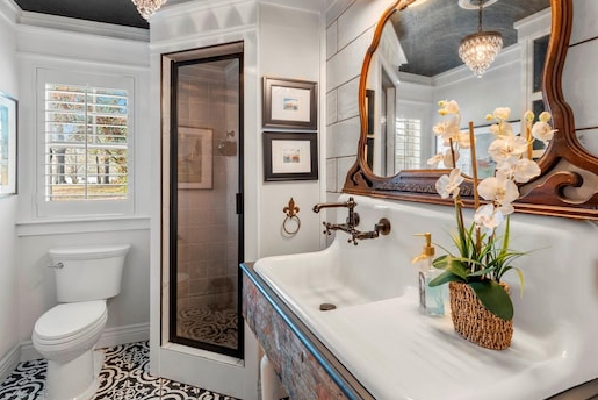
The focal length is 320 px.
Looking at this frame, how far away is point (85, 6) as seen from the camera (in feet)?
6.36

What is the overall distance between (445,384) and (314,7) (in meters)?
1.89

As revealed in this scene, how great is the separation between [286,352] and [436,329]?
43 cm

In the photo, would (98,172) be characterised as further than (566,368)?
Yes

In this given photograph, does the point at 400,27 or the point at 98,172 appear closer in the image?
the point at 400,27

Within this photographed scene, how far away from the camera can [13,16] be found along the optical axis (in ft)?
6.39

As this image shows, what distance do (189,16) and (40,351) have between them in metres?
2.02

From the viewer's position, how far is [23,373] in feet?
6.80

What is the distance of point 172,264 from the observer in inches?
80.1

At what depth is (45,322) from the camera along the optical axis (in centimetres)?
182

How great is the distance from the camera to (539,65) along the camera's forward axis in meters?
0.78

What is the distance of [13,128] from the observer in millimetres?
1985

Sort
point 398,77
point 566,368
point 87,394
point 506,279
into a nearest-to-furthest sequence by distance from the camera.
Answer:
point 566,368
point 506,279
point 398,77
point 87,394

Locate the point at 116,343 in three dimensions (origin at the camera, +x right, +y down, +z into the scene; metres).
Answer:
(-1.35, 1.05, 2.38)

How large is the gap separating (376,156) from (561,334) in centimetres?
85

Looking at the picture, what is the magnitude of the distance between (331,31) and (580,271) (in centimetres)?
160

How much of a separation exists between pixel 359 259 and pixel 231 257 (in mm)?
961

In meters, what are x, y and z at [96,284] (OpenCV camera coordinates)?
(-1.37, 0.56, 2.15)

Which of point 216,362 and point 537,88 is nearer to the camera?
point 537,88

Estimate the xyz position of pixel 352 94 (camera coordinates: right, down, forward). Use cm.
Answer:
(27, -54, 159)

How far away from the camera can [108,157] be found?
7.44 ft

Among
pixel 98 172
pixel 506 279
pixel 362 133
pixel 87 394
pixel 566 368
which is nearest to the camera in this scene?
pixel 566 368

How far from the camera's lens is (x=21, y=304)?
85.2 inches
